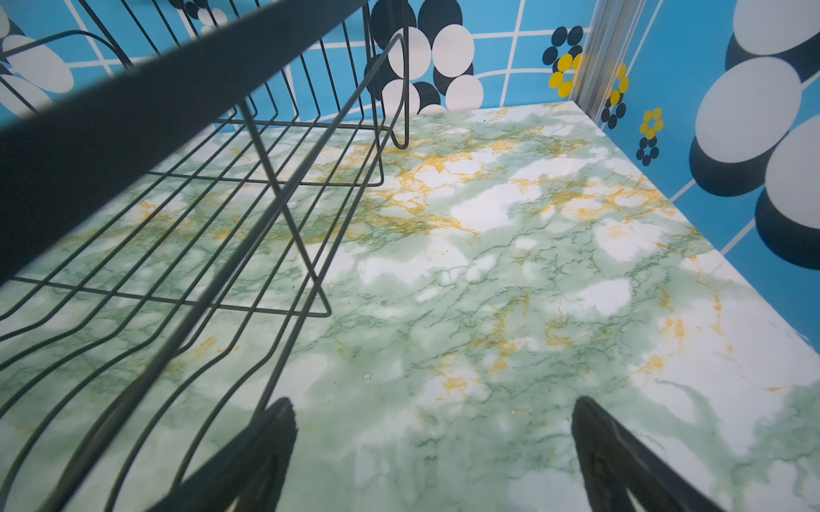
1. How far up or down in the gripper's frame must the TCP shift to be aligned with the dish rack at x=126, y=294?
30 mm down.
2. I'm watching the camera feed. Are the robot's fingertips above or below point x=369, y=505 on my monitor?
Above.
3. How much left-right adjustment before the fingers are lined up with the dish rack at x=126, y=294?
218 mm left.
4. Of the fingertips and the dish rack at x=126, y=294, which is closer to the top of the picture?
The dish rack at x=126, y=294.
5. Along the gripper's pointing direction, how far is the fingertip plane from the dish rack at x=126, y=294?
107 mm.
